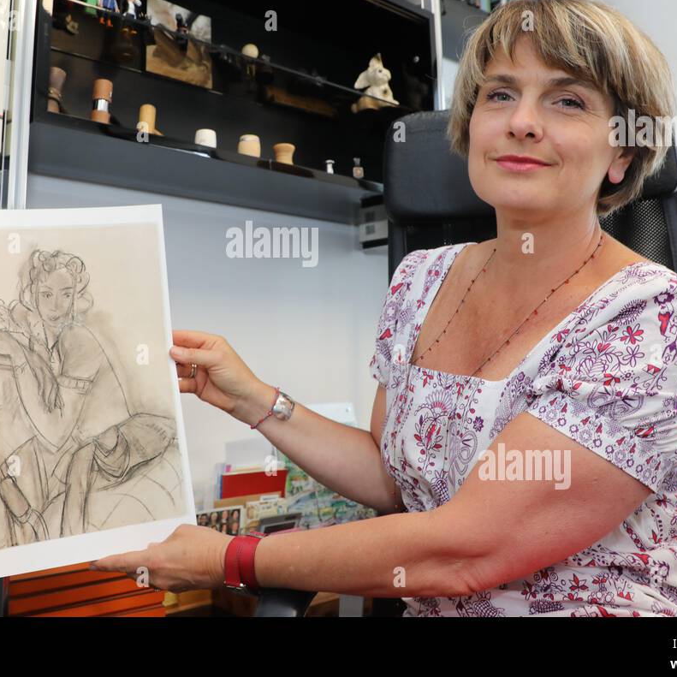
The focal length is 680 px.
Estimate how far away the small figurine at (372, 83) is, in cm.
174.5
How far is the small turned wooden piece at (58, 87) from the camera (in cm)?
132.0
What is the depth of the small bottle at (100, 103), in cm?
137.4
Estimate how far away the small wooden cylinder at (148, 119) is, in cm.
146.4
